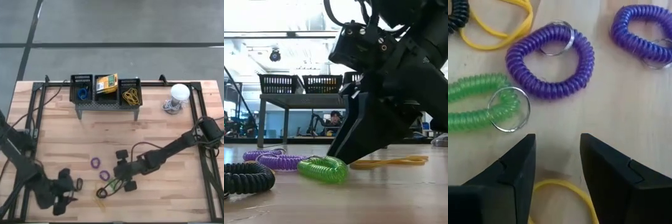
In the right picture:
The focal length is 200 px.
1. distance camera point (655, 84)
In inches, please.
5.6 in
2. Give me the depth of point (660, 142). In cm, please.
12.9 cm
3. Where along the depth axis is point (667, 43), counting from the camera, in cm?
15.5 cm
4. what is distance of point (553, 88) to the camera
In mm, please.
114 mm
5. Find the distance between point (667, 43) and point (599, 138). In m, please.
0.094 m
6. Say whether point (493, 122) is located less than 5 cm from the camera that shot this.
no
